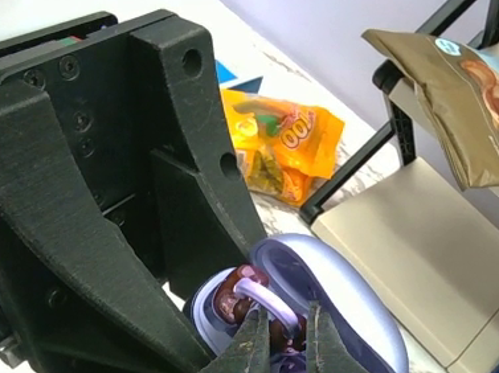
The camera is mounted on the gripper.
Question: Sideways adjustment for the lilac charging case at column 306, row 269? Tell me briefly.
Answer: Just about 0.5 cm right.

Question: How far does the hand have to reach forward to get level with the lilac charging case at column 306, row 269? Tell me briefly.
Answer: The lilac charging case at column 306, row 269: 0.9 cm.

